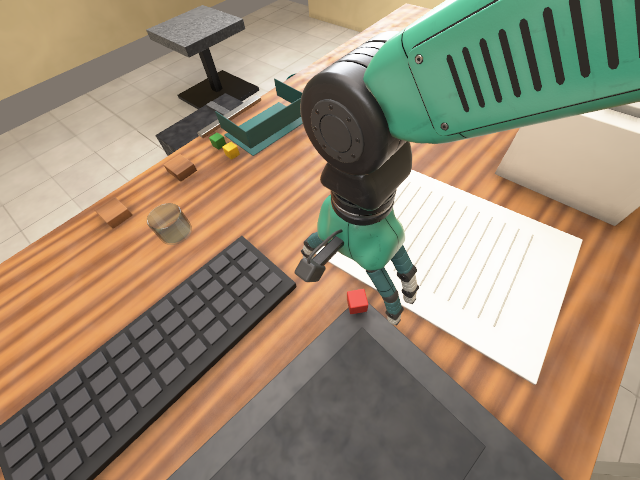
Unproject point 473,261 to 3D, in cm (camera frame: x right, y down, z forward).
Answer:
(28.5, 4.0, 56.6)

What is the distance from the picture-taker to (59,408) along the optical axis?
457 millimetres

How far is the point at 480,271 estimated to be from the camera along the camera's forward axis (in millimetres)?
553

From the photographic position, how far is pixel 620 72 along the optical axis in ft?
0.319

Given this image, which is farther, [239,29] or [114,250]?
[239,29]

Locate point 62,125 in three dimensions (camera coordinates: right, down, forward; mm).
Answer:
(-1918, -853, 2269)

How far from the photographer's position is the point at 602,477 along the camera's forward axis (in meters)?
0.895

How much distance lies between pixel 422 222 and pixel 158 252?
54.6 centimetres

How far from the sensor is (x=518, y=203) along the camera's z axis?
2.109ft

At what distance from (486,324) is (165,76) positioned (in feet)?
9.943

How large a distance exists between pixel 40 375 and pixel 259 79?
97.85 inches

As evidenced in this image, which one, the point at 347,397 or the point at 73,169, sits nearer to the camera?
the point at 347,397

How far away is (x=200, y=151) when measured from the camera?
80.0cm

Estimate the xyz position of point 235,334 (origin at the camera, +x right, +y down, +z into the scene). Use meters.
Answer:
(-0.140, 0.156, 0.504)

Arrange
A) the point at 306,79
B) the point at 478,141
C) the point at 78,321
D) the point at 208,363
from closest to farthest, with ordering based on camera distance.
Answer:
1. the point at 208,363
2. the point at 78,321
3. the point at 478,141
4. the point at 306,79

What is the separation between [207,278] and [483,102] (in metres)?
0.526

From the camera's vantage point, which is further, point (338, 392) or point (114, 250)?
point (114, 250)

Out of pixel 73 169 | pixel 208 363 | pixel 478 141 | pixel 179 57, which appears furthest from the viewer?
pixel 179 57

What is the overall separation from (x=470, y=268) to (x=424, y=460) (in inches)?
12.53

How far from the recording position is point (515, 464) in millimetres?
389

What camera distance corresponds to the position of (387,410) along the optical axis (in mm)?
428

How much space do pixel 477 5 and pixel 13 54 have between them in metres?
3.713

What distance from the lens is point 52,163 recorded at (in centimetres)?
202.8
